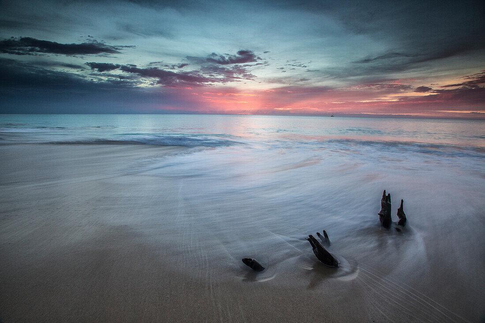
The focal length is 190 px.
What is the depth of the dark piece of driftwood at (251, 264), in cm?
245.1
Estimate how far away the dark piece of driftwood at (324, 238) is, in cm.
308.8
